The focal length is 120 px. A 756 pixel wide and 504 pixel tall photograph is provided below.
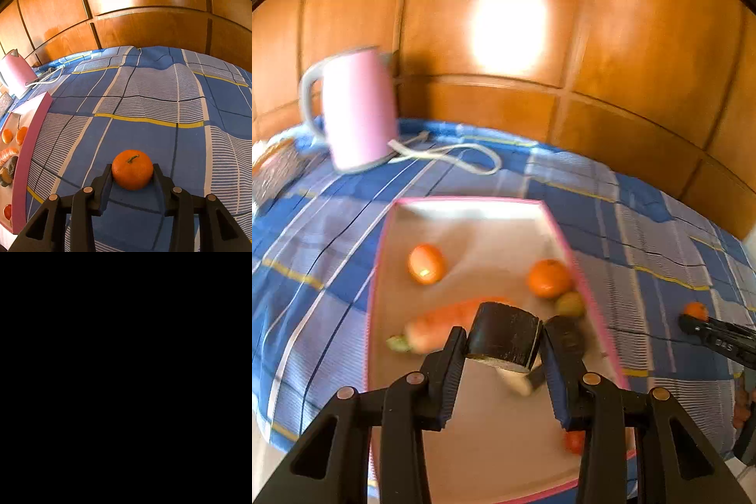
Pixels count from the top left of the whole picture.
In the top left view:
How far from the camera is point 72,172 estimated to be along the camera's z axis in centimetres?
13.2

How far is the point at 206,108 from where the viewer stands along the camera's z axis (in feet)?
0.445

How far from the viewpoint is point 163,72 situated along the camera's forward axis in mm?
230

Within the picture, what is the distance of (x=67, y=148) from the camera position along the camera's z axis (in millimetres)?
158

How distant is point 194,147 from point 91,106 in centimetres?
17.7

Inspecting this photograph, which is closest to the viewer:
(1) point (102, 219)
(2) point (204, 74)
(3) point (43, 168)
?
(1) point (102, 219)

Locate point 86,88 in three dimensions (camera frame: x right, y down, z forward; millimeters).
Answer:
(-88, -84, 250)

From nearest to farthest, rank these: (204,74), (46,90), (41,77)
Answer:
(204,74) → (46,90) → (41,77)

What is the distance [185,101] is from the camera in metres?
0.165

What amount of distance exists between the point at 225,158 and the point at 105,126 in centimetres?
16.5

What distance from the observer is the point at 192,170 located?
4.19 inches

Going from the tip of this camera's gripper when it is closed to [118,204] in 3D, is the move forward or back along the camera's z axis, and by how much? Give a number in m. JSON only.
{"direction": "back", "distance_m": 0.025}

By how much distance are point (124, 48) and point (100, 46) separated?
12.7 cm

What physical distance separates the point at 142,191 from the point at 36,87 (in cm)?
52.8

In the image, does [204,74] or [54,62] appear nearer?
[204,74]

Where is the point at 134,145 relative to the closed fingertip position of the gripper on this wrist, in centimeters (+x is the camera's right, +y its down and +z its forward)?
(0.3, -2.3, 1.7)

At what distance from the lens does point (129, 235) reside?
0.077 meters

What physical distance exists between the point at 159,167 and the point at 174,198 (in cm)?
4.0

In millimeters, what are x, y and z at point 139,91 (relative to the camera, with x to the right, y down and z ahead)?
(23, -60, 203)

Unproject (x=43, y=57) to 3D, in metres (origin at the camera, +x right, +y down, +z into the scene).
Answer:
(-0.433, -0.366, 0.438)

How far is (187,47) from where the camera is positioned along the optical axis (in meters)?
0.298

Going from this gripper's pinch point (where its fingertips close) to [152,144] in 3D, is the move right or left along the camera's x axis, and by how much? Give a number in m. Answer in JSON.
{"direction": "right", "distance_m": 0.024}

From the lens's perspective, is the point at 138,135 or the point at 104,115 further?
the point at 104,115

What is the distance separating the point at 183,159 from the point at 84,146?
0.415 feet

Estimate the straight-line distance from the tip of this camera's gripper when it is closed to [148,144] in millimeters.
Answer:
33

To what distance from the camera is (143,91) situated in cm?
20.3

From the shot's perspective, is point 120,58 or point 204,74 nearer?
point 204,74
